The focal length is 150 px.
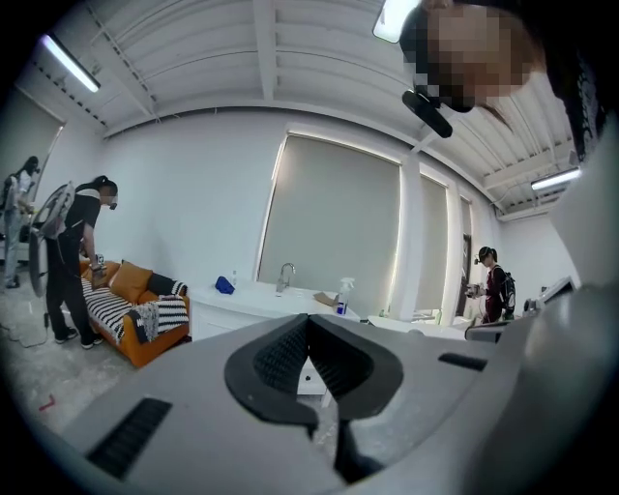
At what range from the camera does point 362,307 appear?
151.6cm

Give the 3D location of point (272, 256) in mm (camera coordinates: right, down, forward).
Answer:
(-351, 129, 1425)

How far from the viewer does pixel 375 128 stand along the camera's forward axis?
1.390 meters

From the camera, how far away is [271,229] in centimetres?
144.8

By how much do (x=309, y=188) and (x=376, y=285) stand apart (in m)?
1.347

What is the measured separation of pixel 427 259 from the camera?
5.500 feet

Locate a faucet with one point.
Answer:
[283,276]

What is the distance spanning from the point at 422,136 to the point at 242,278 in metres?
2.644

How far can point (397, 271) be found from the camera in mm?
1589

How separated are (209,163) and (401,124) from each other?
7.703 feet

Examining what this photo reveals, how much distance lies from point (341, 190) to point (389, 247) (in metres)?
0.873

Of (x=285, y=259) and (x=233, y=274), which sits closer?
(x=233, y=274)

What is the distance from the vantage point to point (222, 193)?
1232mm

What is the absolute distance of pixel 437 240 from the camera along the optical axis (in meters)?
1.731

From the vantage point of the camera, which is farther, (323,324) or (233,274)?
(233,274)

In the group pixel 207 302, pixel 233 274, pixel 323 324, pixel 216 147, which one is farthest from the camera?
pixel 216 147

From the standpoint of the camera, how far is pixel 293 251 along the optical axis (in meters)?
1.455

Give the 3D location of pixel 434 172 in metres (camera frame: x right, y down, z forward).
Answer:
(1.928, -1.082, 1.666)
